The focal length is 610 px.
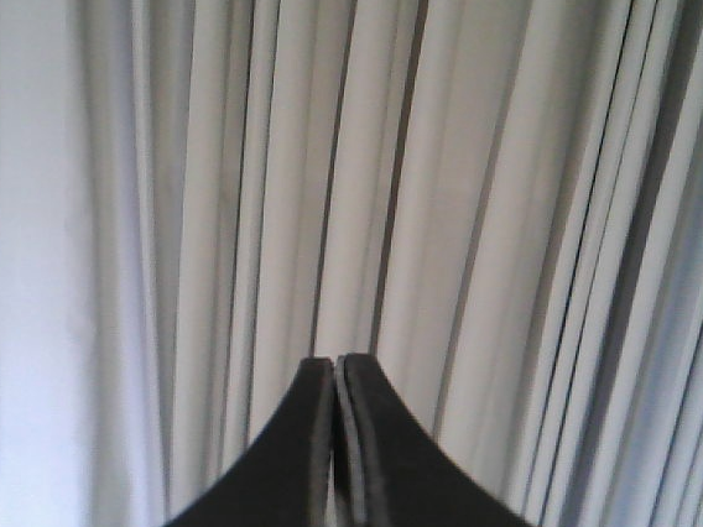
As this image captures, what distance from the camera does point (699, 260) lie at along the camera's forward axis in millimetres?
1025

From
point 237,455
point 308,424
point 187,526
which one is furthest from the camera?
point 237,455

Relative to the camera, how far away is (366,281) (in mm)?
1078

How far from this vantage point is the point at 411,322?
3.691ft

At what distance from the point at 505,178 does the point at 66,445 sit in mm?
841

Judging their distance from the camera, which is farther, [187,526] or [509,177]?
[509,177]

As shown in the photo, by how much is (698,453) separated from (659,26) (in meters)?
0.78

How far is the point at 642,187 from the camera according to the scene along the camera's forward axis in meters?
1.01

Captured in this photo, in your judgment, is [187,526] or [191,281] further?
[191,281]

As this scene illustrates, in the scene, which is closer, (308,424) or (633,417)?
(308,424)

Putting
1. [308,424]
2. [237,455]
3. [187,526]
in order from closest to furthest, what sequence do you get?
[187,526]
[308,424]
[237,455]

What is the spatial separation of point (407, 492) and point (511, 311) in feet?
3.44

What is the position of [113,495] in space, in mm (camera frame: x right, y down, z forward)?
(-444, 433, 1151)

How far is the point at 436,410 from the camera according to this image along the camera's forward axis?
3.811ft

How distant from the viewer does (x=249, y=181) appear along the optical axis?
1000 mm

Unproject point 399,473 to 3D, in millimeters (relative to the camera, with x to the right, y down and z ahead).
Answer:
(6, 26, 77)

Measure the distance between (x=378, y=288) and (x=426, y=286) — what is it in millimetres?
92

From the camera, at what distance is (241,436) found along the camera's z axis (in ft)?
3.71

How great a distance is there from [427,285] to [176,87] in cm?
54.6

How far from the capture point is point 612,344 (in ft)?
3.60

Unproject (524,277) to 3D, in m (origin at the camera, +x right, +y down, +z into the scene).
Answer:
(0.296, 0.024, 1.061)

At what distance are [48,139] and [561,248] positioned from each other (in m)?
0.81

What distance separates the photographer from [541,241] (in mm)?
1043
